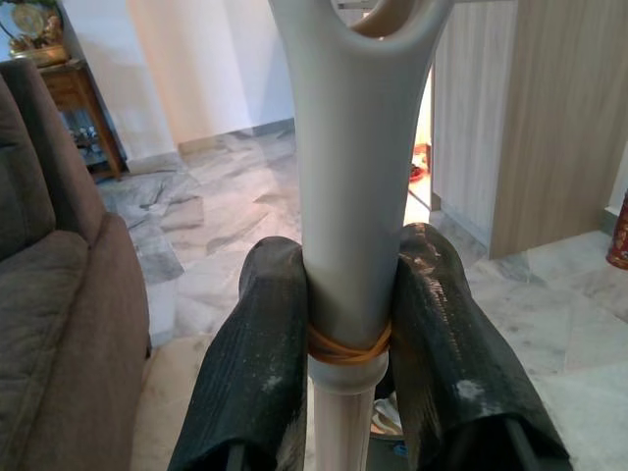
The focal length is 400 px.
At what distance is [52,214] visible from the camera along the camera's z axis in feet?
2.777

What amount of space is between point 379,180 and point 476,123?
130.1 centimetres

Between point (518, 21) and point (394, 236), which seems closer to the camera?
point (394, 236)

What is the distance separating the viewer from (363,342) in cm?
8.6

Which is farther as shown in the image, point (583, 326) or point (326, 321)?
point (583, 326)

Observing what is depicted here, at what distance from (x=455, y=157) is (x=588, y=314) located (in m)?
0.632

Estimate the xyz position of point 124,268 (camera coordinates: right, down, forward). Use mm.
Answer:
(-471, 80, 955)

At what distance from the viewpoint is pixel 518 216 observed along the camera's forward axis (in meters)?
1.279

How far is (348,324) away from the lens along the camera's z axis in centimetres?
8.4

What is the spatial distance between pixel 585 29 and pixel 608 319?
753mm

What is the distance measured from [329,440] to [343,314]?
5.9 centimetres

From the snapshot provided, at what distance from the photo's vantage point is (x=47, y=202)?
2.745ft

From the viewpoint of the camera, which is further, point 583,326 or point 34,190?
point 583,326

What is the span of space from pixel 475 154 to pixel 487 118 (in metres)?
0.134

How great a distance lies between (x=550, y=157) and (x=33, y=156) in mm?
1337

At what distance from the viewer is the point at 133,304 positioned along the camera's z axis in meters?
0.969

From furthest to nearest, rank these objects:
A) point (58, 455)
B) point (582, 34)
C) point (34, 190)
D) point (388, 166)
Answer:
point (582, 34), point (34, 190), point (58, 455), point (388, 166)

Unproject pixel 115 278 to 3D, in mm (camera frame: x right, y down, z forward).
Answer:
(-464, 97, 901)

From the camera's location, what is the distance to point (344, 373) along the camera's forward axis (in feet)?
0.303

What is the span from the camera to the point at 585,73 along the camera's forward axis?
1072 mm

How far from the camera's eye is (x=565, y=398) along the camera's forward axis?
2.959 ft

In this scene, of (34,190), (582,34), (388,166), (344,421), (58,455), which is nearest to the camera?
(388,166)

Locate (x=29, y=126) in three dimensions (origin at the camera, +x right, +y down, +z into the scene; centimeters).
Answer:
(-61.5, -23.1, 84.2)
